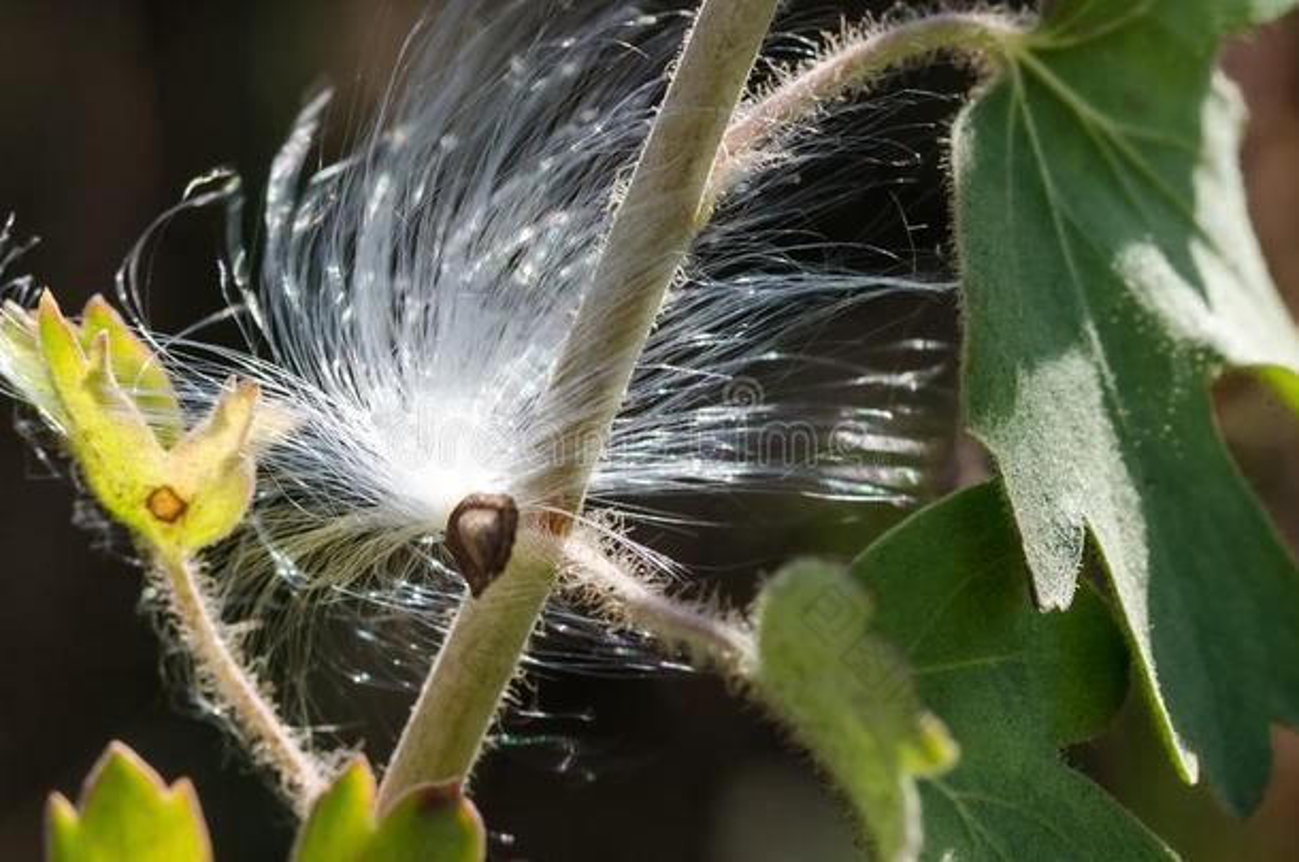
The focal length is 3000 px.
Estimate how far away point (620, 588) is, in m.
0.136
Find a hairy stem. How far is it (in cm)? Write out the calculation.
Pixel: (854, 77)
Edges: (714, 164), (1018, 18)
Apparent size = sqrt((1018 - 714)**2 + (164 - 18)**2) = 337 px
True size ~ 1.7 cm
Distance = focal length * true size / apparent size = 3000 * 1.7 / 337 = 15.1 cm
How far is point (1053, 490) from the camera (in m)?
0.143
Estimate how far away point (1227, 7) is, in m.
0.159
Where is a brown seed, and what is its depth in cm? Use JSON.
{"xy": [482, 537], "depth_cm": 13.7}
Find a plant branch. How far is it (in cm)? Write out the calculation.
Pixel: (235, 682)
Edges: (156, 552), (309, 805)
Apparent size = sqrt((309 - 156)**2 + (805 - 552)**2) = 296 px
True size ~ 1.4 cm
Distance = focal length * true size / apparent size = 3000 * 1.4 / 296 = 14.2 cm
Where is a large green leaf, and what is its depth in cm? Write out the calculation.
Pixel: (848, 699)
Edges: (784, 569), (914, 854)
Apparent size = sqrt((914 - 784)**2 + (854 - 569)**2) = 313 px
True size ~ 1.3 cm
Distance = focal length * true size / apparent size = 3000 * 1.3 / 313 = 12.5 cm
